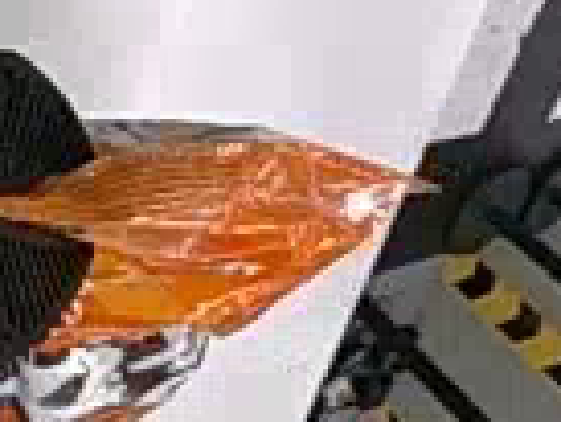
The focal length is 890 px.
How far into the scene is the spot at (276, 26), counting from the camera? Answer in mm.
429 millimeters.
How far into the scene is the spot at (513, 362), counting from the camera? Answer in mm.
2526 millimeters.
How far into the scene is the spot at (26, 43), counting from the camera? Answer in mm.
352 millimeters.
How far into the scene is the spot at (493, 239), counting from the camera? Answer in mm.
2700 millimeters.
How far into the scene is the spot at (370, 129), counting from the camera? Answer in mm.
534 millimeters.
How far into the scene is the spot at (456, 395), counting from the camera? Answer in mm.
1726 millimeters.
